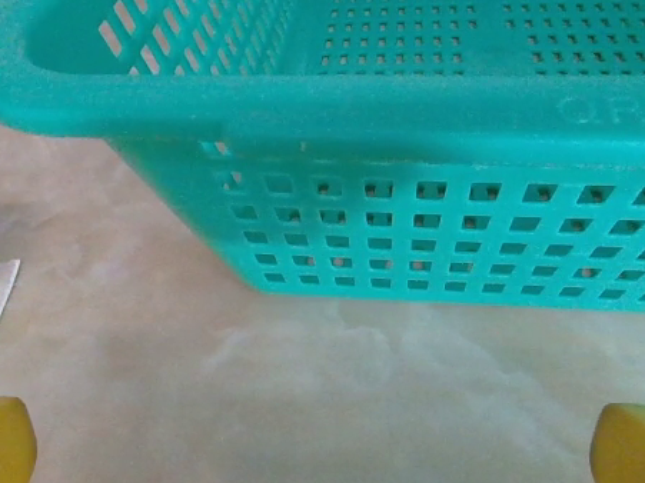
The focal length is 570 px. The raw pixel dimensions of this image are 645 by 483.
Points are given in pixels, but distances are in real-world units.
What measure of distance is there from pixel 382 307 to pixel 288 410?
4.5cm

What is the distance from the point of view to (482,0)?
294 mm

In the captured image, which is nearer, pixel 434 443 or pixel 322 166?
pixel 322 166

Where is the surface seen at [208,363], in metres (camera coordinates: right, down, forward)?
(-0.036, 0.038, 0.175)

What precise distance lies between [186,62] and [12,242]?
10.5 cm

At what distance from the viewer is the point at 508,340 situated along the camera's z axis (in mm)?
173

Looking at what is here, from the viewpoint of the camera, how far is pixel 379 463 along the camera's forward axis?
0.152 metres

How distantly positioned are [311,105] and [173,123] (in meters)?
0.022

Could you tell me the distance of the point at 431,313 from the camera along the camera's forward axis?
0.594ft

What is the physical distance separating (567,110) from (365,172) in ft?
0.134

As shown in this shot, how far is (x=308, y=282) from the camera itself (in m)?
0.173

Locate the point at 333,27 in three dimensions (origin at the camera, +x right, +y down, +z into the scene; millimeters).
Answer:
(6, -111, 288)

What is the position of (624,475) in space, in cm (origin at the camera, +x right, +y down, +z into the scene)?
(4.7, 3.6, 8.8)

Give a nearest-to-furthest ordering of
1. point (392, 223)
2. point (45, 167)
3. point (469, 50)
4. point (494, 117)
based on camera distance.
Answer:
point (494, 117) < point (392, 223) < point (45, 167) < point (469, 50)

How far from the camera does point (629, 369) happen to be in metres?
0.164

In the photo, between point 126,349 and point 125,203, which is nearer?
point 126,349

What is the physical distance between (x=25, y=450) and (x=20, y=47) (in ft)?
0.239

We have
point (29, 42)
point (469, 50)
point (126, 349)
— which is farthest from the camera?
point (469, 50)

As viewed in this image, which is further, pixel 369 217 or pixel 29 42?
pixel 369 217

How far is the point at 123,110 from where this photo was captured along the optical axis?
0.088 m

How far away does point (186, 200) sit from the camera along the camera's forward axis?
13.2cm

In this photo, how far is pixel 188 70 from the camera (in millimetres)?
173
